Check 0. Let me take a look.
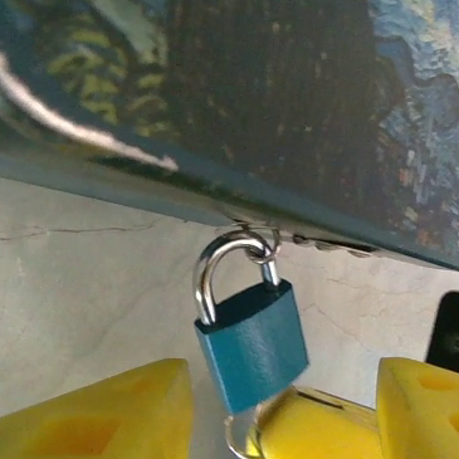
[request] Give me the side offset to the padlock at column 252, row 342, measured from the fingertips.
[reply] 0.3 inches to the left.
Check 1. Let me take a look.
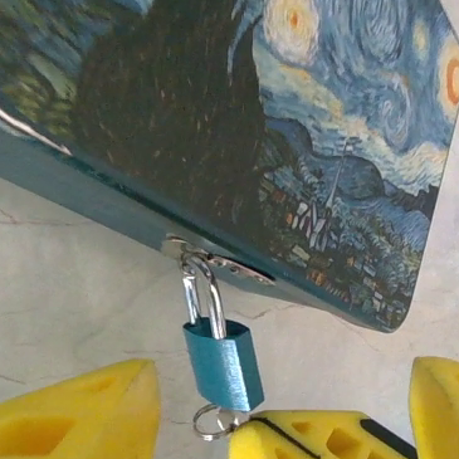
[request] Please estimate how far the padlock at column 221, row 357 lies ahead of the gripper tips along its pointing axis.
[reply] 1.6 inches.
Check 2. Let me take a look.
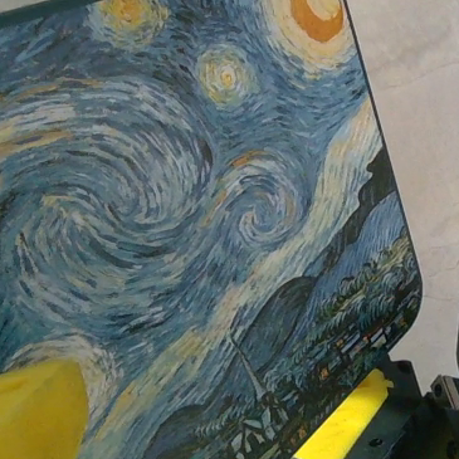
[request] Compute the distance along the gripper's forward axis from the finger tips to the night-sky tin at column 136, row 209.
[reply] 1.0 inches.
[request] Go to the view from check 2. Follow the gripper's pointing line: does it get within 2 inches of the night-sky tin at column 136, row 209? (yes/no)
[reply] Yes.
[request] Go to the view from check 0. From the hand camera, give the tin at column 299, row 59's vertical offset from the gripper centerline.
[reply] 2.4 inches up.
